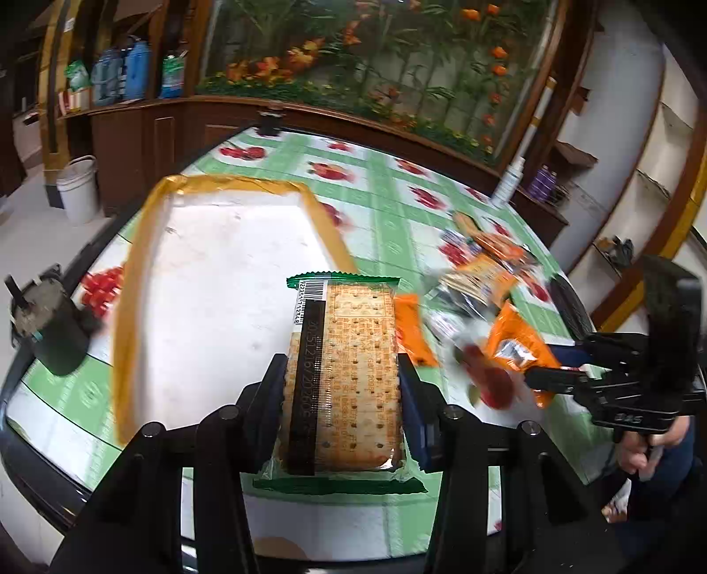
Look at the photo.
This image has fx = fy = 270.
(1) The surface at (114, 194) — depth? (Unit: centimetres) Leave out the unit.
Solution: 113.9
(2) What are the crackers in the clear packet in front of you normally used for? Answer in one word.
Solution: Eating
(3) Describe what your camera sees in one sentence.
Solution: A black gripper holds a clear packet of crackers above a table with a fruit-print cloth, a white tray with yellow edges and several snack packets, while another handheld gripper is visible on the right.
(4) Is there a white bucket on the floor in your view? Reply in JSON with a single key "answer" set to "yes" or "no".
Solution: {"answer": "yes"}
